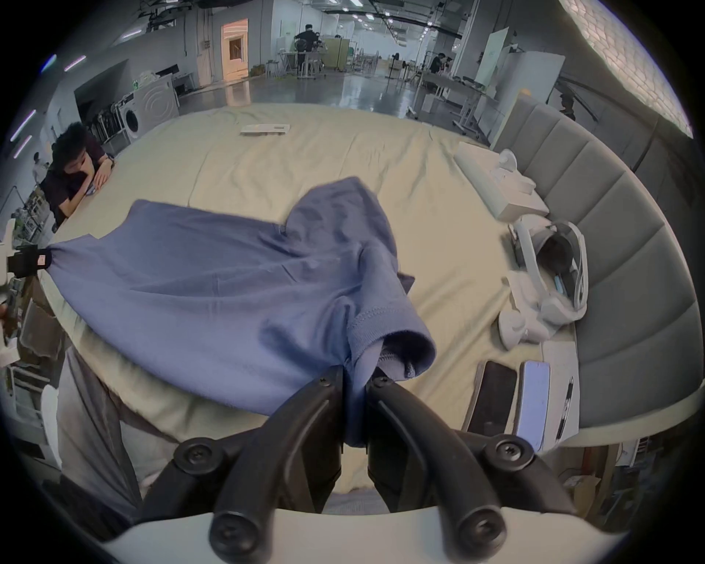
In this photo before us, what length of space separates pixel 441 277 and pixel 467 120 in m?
3.828

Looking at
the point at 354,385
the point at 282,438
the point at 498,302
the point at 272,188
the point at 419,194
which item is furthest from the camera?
the point at 419,194

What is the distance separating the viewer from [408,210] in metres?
0.383

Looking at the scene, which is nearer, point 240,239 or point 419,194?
point 240,239

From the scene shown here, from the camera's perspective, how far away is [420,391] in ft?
0.744

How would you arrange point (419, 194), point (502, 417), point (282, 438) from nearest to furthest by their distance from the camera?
1. point (282, 438)
2. point (502, 417)
3. point (419, 194)

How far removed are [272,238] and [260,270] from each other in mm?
65

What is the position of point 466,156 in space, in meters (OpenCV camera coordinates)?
(0.338, -0.371, 0.487)

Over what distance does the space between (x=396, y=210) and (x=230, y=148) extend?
1.663 feet

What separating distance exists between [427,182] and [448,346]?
1.244 ft

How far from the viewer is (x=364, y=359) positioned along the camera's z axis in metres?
0.100

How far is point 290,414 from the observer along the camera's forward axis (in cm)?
6.4

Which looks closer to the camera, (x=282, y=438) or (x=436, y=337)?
(x=282, y=438)

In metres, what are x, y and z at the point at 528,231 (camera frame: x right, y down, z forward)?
(0.374, -0.108, 0.333)

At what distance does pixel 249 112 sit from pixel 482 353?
110.9cm

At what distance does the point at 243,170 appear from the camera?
15.64 inches

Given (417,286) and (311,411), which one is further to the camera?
(417,286)

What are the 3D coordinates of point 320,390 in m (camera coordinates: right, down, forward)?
(-0.013, 0.045, 0.079)

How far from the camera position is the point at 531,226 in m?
0.335

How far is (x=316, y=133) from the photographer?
0.524 m

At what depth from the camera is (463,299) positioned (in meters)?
0.300

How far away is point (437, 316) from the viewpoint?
28.0 centimetres

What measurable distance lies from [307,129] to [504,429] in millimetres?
856
